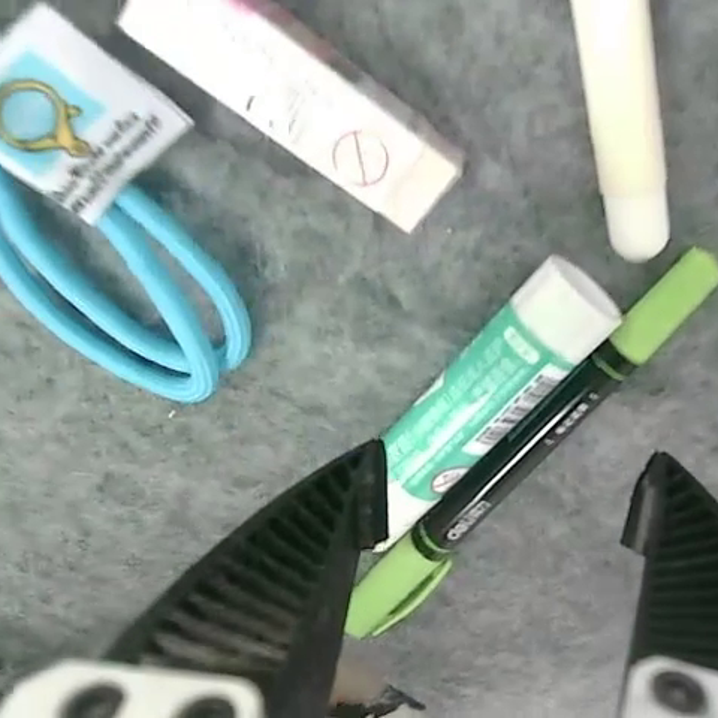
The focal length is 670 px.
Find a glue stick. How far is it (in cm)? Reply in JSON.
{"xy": [560, 314], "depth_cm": 13.1}
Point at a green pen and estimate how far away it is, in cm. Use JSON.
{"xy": [407, 575], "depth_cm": 17.8}
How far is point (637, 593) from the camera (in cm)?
19.2
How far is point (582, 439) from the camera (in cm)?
16.6
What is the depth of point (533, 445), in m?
0.155
